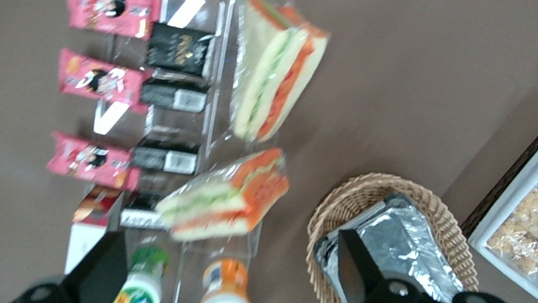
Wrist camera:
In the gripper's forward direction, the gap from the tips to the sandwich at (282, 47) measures 5.7 inches.
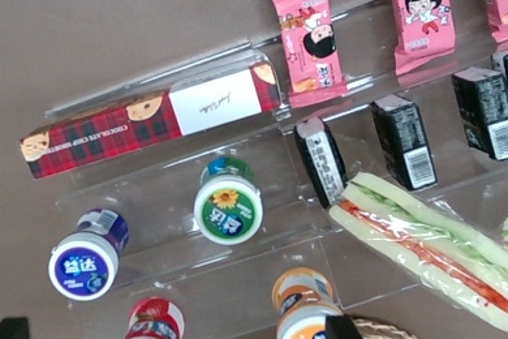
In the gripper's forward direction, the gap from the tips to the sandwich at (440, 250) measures 7.7 inches.
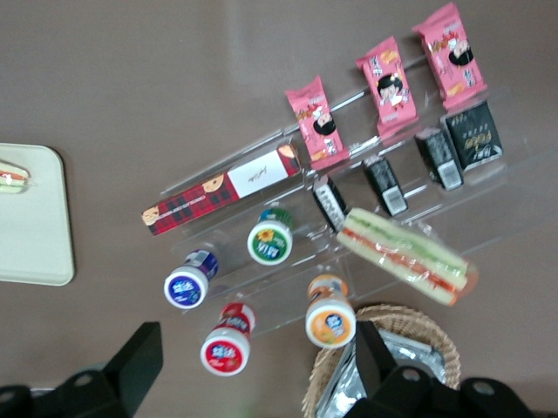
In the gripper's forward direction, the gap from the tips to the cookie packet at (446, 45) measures 12.3 inches.
